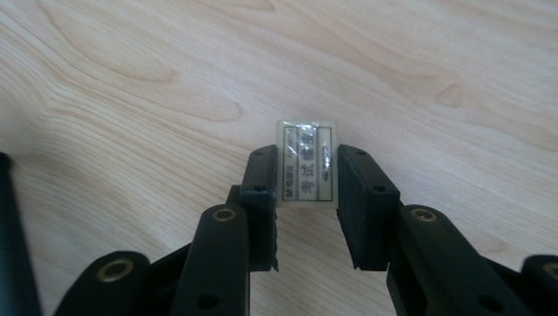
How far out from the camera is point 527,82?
0.14 meters

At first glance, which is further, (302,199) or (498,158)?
(498,158)

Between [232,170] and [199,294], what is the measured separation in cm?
9.0

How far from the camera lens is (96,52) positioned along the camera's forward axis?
0.16 meters

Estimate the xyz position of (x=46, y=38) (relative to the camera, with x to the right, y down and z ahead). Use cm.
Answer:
(-12.9, -6.6, 15.9)

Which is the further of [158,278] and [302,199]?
[302,199]

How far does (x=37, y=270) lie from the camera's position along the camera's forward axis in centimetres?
12.8

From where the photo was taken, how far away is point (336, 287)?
123 mm

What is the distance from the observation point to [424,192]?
0.433ft

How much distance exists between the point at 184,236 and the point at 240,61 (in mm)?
92

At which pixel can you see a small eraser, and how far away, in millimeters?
(305, 165), 104 millimeters

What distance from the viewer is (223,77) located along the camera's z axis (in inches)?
5.89

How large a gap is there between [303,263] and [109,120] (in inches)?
4.68

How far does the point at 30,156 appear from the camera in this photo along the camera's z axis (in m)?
0.14

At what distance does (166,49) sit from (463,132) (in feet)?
0.52

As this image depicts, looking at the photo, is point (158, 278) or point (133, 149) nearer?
point (158, 278)

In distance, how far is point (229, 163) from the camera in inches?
5.42

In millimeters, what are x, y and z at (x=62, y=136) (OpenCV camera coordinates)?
(-109, -11, 144)
